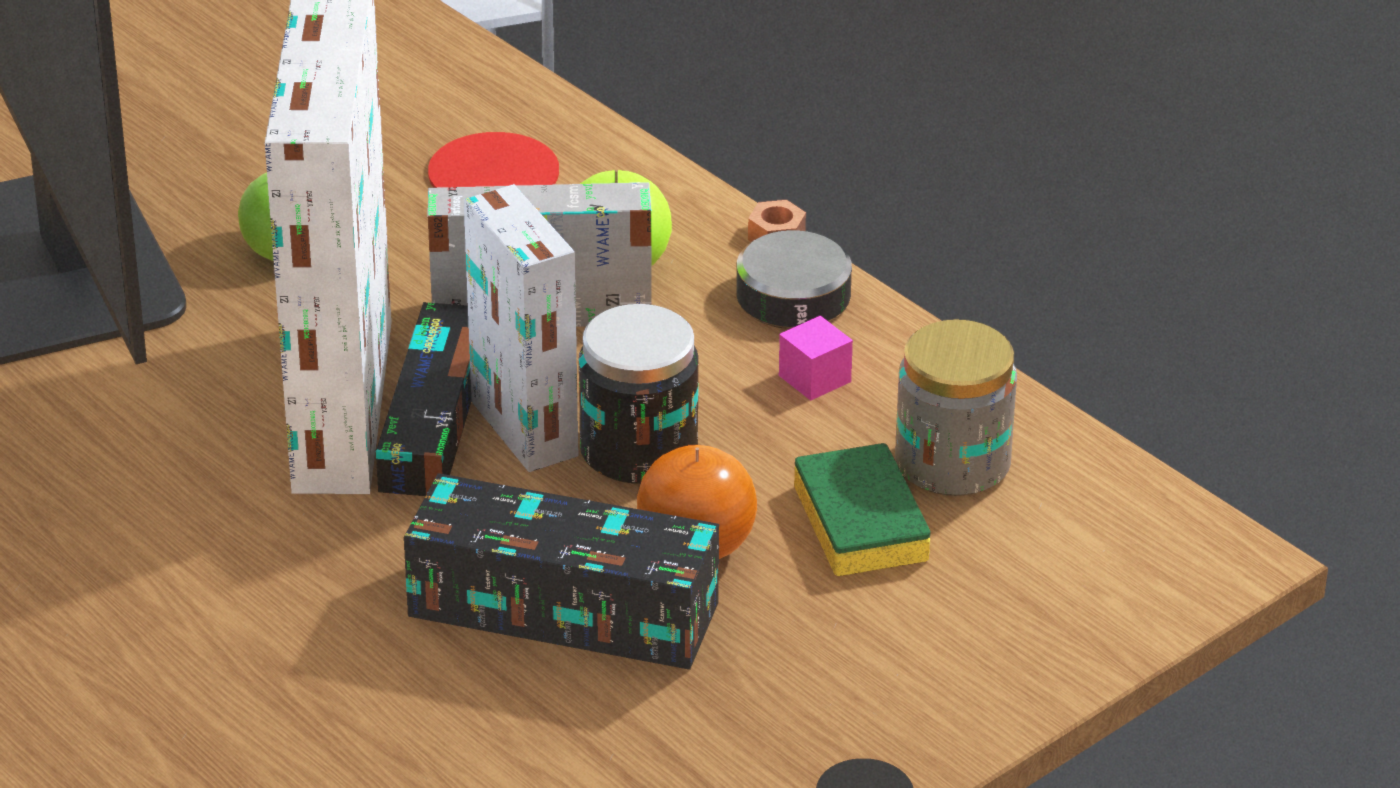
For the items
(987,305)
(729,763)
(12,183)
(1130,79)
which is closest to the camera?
(729,763)

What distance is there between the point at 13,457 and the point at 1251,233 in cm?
174.9

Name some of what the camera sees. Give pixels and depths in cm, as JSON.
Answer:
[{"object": "box", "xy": [329, 243], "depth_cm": 247.2}, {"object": "jar", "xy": [955, 407], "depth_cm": 255.1}]

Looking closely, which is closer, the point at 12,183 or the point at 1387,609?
the point at 12,183

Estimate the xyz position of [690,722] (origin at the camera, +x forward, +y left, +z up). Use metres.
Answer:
(2.417, 0.006, -0.211)

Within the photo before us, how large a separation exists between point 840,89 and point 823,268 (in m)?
1.485

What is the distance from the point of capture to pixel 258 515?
2.582 m

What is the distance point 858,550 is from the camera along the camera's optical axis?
8.275ft

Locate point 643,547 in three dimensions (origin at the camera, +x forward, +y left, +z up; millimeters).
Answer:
(2447, 37, -100)

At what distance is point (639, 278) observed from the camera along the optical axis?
8.973ft

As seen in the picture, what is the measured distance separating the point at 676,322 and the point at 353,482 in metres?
0.249

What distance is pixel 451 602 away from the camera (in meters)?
2.479

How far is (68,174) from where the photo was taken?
2.595 metres

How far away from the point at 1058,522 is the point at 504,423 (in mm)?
393

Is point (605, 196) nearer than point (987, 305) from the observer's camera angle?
Yes

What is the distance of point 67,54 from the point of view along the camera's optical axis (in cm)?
249.1

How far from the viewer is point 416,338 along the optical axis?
2683 millimetres

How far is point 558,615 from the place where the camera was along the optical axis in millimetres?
2460
